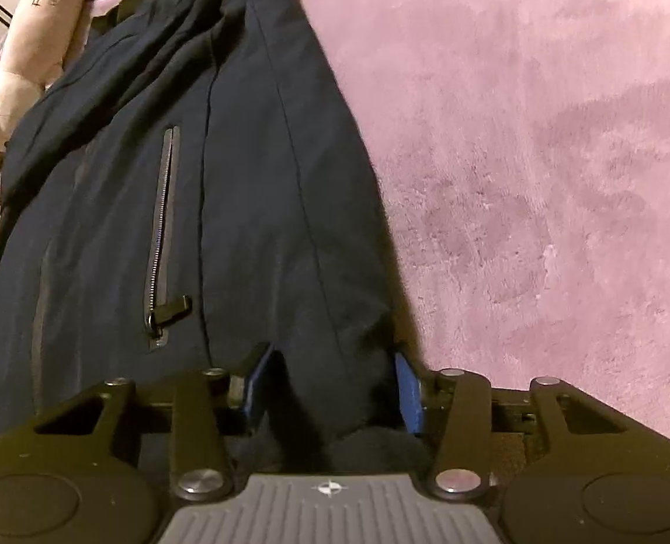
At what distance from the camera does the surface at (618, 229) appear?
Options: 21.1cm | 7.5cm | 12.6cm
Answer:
12.6cm
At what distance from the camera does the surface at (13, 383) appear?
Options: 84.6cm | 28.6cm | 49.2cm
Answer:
28.6cm
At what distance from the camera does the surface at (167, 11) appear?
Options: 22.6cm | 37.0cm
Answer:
37.0cm
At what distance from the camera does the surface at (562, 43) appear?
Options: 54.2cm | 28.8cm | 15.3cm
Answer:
15.3cm
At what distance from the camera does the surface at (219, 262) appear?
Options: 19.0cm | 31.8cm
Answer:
19.0cm
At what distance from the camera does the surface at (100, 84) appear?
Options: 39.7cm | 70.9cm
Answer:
39.7cm
